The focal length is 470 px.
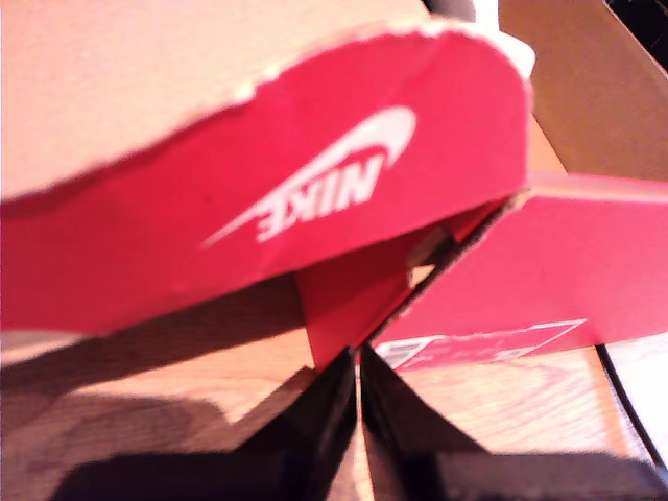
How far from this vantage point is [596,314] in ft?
0.588

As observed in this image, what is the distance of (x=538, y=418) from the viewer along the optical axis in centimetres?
20.9

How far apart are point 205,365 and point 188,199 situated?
0.122 meters

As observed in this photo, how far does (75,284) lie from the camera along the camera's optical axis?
0.063 meters

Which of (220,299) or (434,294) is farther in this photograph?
(220,299)

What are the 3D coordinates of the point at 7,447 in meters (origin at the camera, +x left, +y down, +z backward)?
(0.095, 0.053, -0.132)

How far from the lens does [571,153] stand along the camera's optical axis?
0.319 meters

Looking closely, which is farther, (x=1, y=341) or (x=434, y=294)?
(x=434, y=294)

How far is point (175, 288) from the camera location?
0.239 ft

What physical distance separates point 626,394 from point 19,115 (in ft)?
0.895

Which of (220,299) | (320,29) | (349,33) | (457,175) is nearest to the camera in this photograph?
(349,33)

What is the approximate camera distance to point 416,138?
60mm

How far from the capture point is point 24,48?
4.64 inches

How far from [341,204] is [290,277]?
5.27 inches

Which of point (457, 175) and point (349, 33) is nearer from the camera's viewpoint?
point (349, 33)

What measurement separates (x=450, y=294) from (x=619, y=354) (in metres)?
0.187

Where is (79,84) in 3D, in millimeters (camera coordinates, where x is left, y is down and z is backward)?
(61, -40, -109)

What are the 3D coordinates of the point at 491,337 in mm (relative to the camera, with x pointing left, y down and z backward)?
(-53, 28, -171)

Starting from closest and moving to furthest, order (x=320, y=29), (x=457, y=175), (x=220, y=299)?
(x=457, y=175) → (x=320, y=29) → (x=220, y=299)

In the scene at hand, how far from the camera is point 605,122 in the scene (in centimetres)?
29.6

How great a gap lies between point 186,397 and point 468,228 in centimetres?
11.3

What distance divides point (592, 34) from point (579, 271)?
0.803 ft

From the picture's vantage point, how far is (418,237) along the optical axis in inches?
4.18
